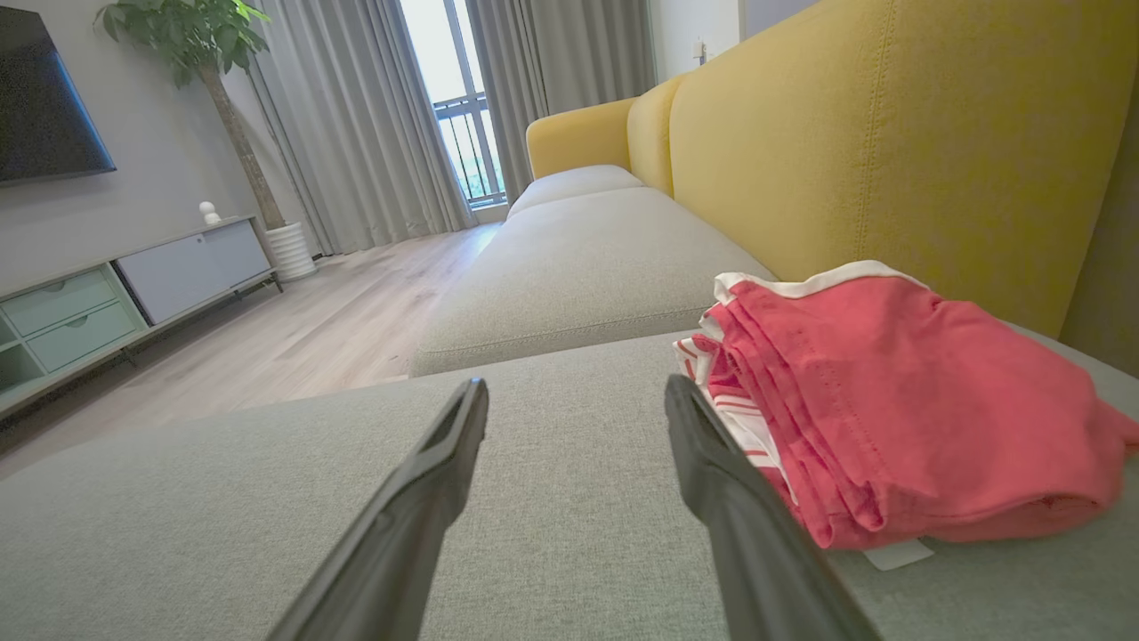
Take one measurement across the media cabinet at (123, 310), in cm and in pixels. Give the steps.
True span ≈ 36.1 cm
Edge pixels: (100, 260), (138, 342)
Span in the image = √((138 − 100)² + (342 − 260)²) = 90 px
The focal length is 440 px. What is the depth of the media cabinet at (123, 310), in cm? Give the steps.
Depth = focal length × true span ÷ span in the image = 440 × 36.1 ÷ 90 = 176.5 cm
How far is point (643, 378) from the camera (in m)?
0.349
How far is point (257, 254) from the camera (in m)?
2.596
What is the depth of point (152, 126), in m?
2.339
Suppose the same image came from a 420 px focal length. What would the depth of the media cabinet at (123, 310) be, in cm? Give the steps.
Depth = focal length × true span ÷ span in the image = 420 × 36.1 ÷ 90 = 168.5 cm
